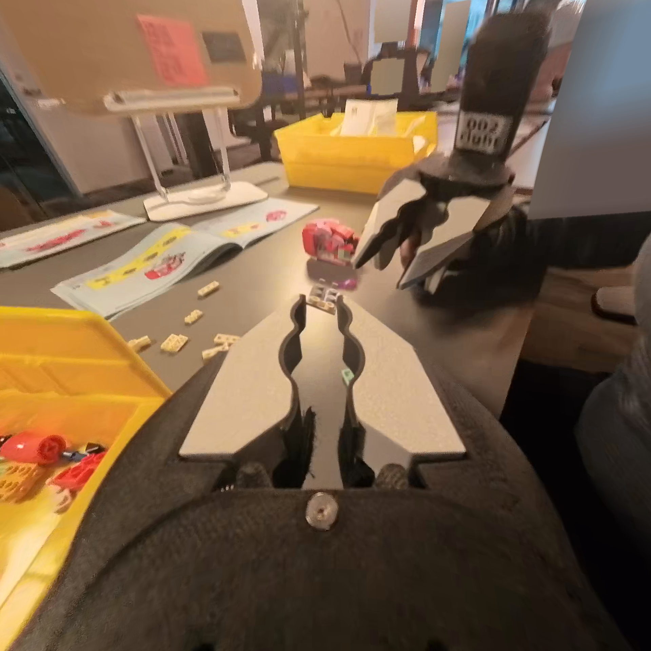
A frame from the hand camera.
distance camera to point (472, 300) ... 28 cm
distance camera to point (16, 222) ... 200 cm
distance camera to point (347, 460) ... 17 cm
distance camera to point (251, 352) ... 9 cm
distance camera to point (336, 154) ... 53 cm
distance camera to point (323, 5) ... 415 cm
